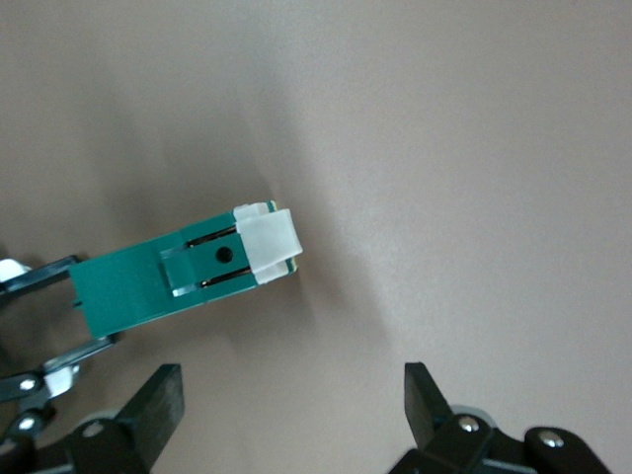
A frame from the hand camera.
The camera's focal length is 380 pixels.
required jaw opening for the narrow dark green load switch near [242, 249] - 4.2 cm
